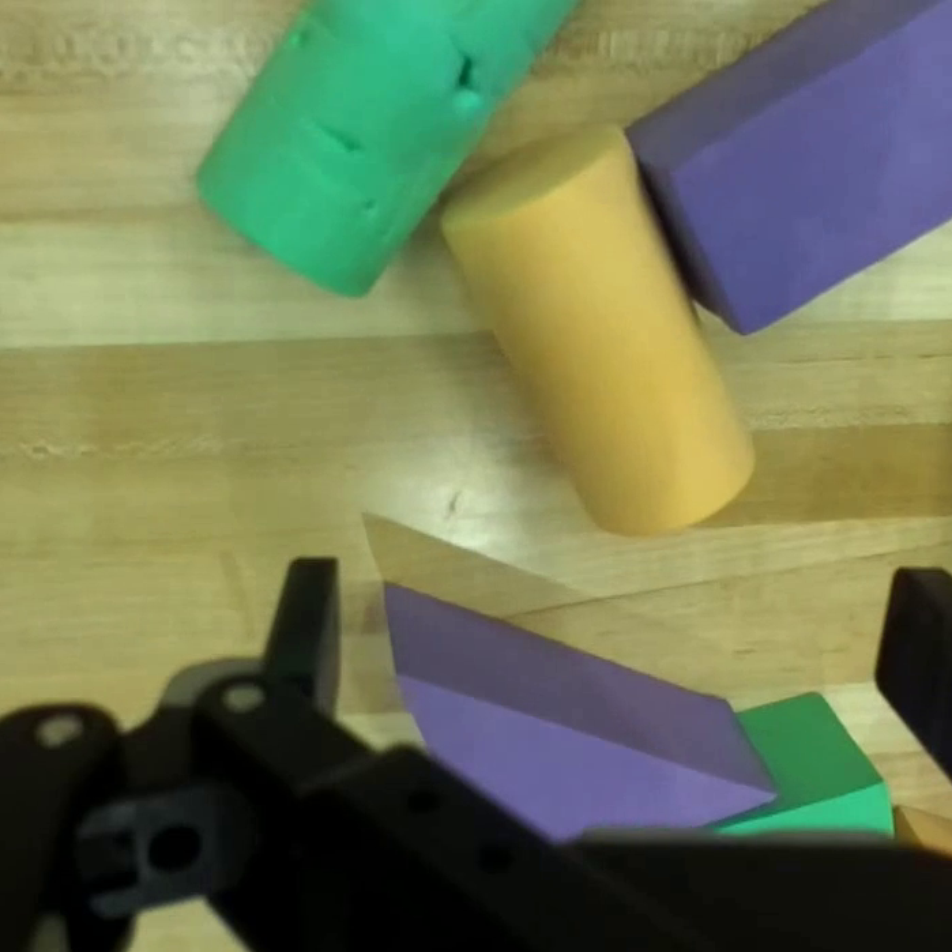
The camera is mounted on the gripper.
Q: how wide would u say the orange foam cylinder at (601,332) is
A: 3.5 centimeters
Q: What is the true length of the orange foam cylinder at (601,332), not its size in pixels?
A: 8.0 centimeters
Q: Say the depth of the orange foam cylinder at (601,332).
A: 18.1 centimeters
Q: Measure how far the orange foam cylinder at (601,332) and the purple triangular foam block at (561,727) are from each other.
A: 9.5 centimeters
